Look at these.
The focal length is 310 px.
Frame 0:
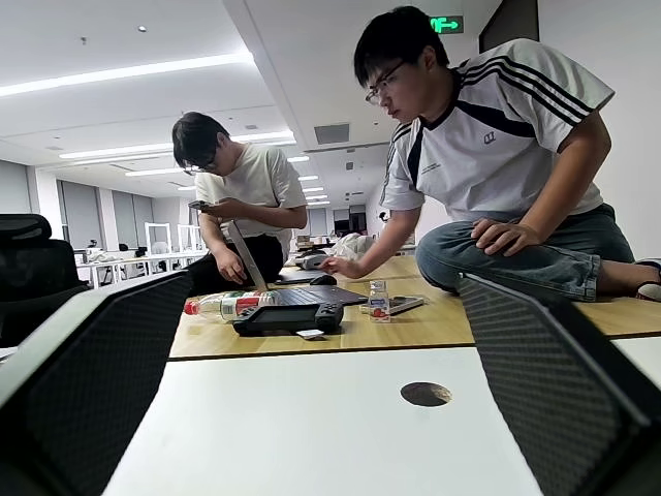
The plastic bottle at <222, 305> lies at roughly 26.9 inches from the camera.
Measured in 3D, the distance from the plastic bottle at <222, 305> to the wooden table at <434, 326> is 17.3 inches.
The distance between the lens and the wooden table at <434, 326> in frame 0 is 22.0 inches.
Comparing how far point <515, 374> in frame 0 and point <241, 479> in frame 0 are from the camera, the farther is point <241, 479> in frame 0.
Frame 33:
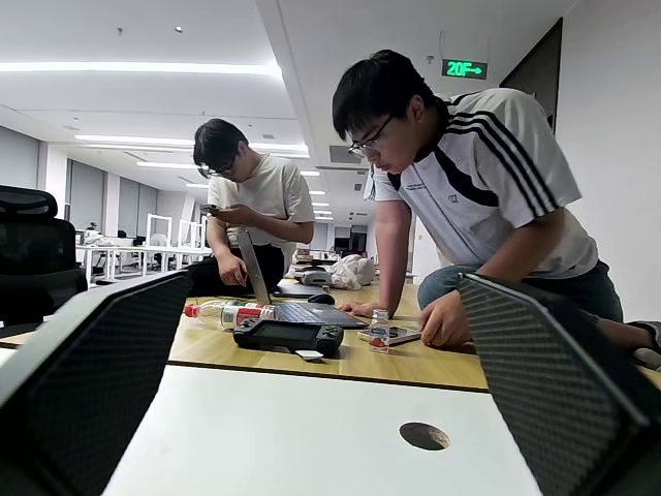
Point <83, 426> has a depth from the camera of 2.2 inches.
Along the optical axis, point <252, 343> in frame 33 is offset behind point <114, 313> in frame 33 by 20.4 inches.
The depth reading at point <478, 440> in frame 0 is 9.9 inches.
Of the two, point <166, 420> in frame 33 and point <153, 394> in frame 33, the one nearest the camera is point <153, 394> in frame 33.
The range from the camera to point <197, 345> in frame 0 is 21.5 inches.
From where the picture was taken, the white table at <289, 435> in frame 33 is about 12.6 inches away.
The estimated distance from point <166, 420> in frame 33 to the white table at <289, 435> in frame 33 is 5.2 inches.
